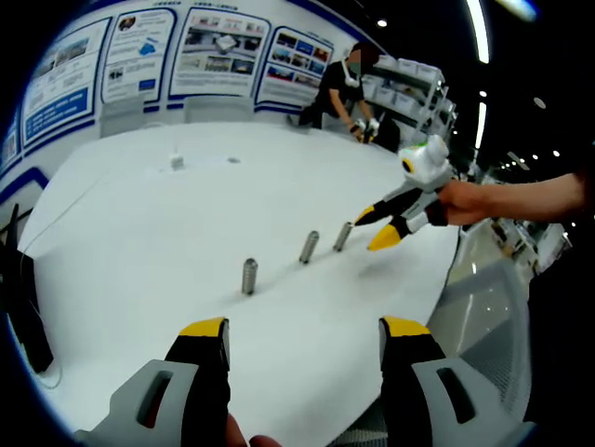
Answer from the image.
camera to the surface at (319,282) distance pls
(Unit: cm)

27.6 centimetres.

distance camera the surface at (217,331)
(Unit: cm)

7.9 centimetres.

how far is the surface at (286,278) from the surface at (319,282) in real life
(Unit: cm)

4.8 centimetres.

What's the camera depth reading for the surface at (422,304) in cm?

28.2 centimetres.

What depth would a depth sensor at the camera report for the surface at (346,160) in cm?

83.4 centimetres.

the camera and the surface at (196,178) less than 80 centimetres apart?

Yep.

